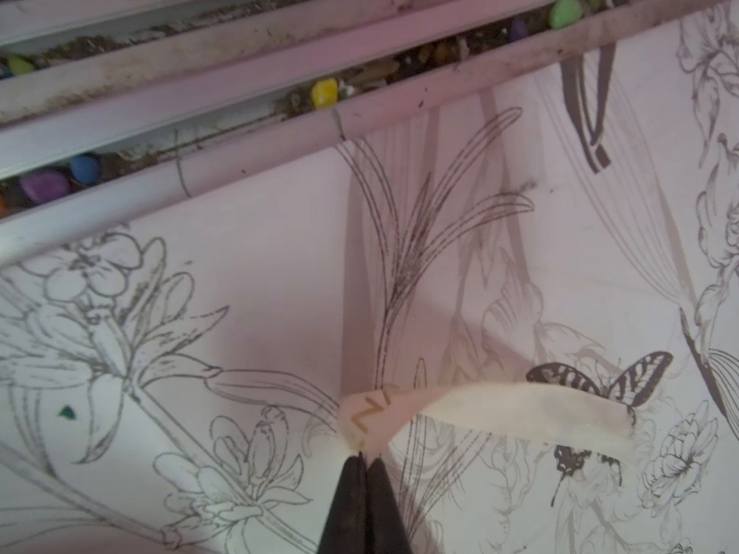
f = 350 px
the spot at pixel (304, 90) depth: 11.1 cm
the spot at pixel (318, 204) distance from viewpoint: 9.9 cm
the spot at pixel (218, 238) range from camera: 9.1 cm
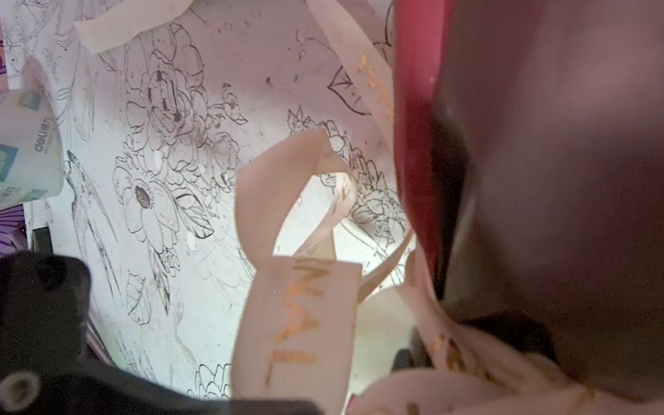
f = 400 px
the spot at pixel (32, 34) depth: 42.7 cm
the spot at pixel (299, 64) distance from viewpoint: 17.7 cm
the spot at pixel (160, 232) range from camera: 31.6 cm
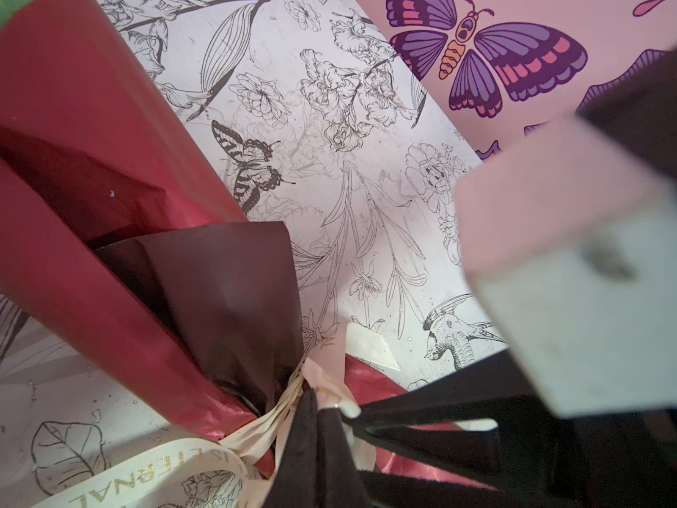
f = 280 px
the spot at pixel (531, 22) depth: 41.5 cm
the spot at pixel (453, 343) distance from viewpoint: 31.5 cm
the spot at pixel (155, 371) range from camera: 13.1 cm
